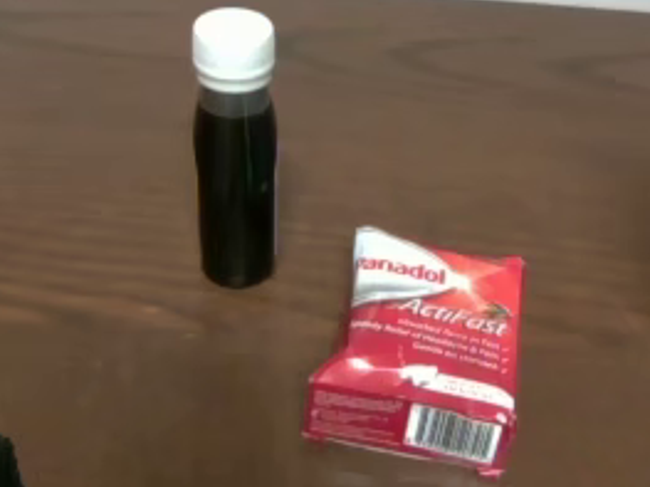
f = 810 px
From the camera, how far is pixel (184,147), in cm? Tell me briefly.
The distance from the camera to pixel (184,147) is 42.5 cm.
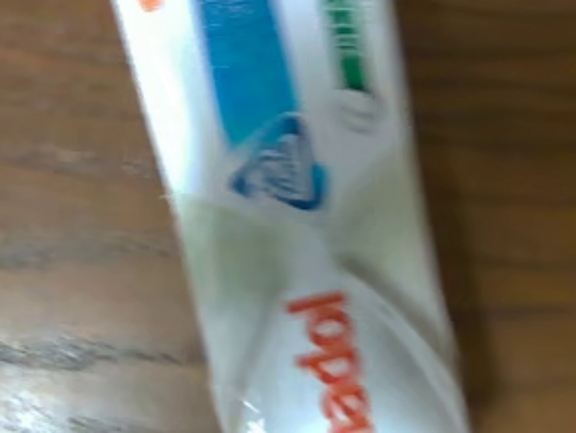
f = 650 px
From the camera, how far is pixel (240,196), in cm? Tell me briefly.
The distance from the camera to pixel (240,196) is 12.1 cm.
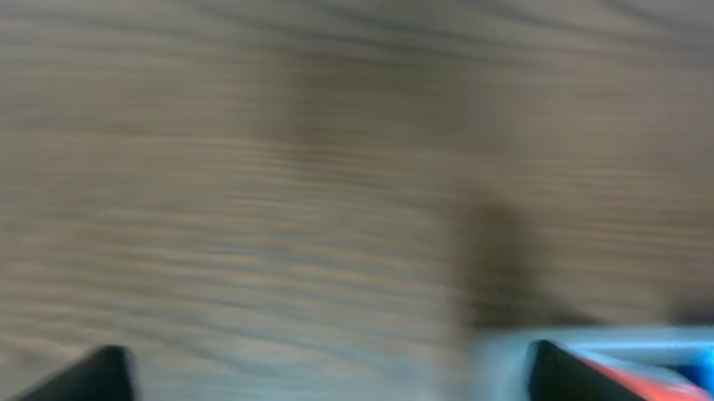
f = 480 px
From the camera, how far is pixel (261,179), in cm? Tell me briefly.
The distance from the camera to pixel (261,179) is 28.8 cm.
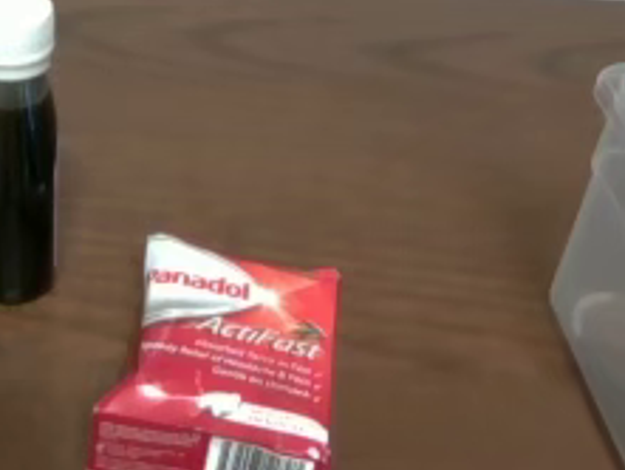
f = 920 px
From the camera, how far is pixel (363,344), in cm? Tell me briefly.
The distance from the camera to pixel (363,344) is 35.1 cm.
